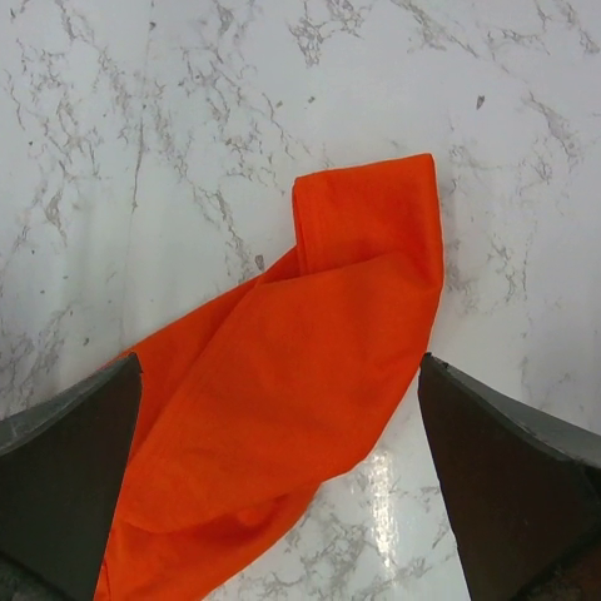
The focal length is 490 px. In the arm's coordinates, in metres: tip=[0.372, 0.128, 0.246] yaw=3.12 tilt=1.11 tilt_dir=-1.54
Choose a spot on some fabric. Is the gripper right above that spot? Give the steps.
Fabric: pixel (277, 385)
Spot straight below the gripper: (309, 400)
Error right in the picture: about -0.022 m
Error up in the picture: about 0.011 m
Picture right, in the arm's axes = (cos(yaw), sin(yaw)) = (cos(3.12), sin(3.12)) = (-1.000, 0.022)
Picture up, in the arm's axes = (-sin(yaw), cos(yaw)) = (-0.022, -1.000)
Move = error right * picture right + error up * picture up = -0.022 * (-1.000, 0.022) + 0.011 * (-0.022, -1.000) = (0.022, -0.011) m
New position = tip + move = (0.372, 0.128) + (0.022, -0.011) = (0.394, 0.117) m
Distance to move = sqrt(0.022^2 + (-0.011)^2) = 0.025 m
Lined up (within 0.02 m)? 0.025 >= 0.02, so no
